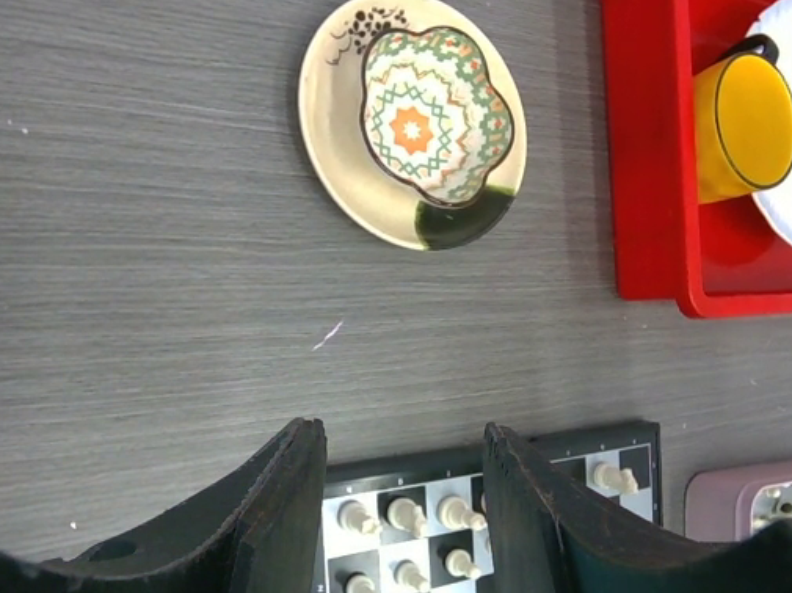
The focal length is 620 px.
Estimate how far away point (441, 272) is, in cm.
38.7
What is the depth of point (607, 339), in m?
0.45
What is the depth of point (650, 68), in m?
0.40
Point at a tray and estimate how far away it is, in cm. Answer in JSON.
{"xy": [715, 259], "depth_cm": 50.3}
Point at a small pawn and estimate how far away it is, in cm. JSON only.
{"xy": [457, 515], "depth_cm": 36.9}
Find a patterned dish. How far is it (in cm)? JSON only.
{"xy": [436, 121], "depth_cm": 37.0}
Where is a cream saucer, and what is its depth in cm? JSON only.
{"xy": [388, 207], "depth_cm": 36.1}
